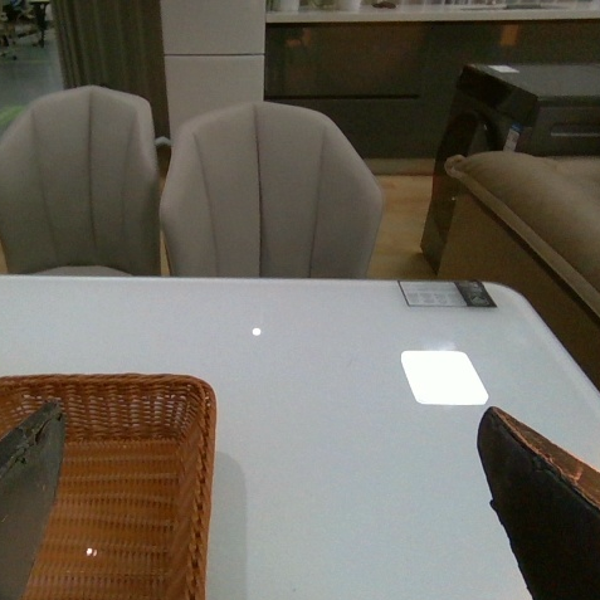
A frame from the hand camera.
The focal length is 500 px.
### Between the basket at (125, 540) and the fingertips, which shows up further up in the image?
the fingertips

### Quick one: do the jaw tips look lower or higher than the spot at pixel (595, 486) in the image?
higher

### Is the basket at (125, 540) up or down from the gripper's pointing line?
down

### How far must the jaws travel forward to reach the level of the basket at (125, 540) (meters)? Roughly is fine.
around 0.20 m

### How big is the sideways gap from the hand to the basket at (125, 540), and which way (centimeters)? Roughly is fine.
left 10 cm

